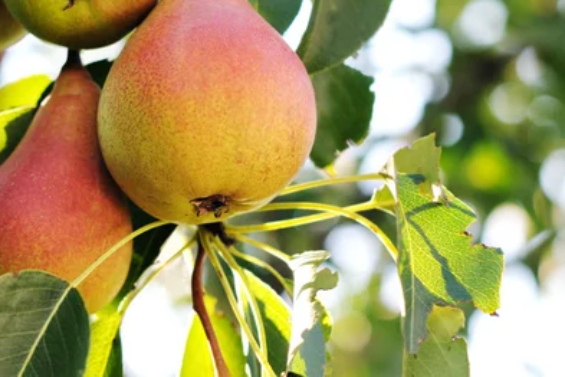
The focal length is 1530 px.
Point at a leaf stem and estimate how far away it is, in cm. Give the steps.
Pixel: (318, 217)
Endpoints: (229, 228), (384, 232)
Span in the image = √((384 − 229)² + (232 − 228)²) = 155 px
Real span ≈ 4.9 cm
Depth = focal length × real span ÷ span in the image = 1530 × 4.9 ÷ 155 = 48.4 cm
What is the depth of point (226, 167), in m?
0.413
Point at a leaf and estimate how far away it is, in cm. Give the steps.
Pixel: (437, 245)
Endpoints: (414, 144), (449, 302)
Span in the image = √((449 − 414)² + (302 − 144)²) = 162 px
Real span ≈ 4.6 cm
Depth = focal length × real span ÷ span in the image = 1530 × 4.6 ÷ 162 = 43.4 cm
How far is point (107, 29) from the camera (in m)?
0.458
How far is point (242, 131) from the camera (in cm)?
41.3
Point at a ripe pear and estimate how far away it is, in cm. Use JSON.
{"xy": [204, 100], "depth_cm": 41.3}
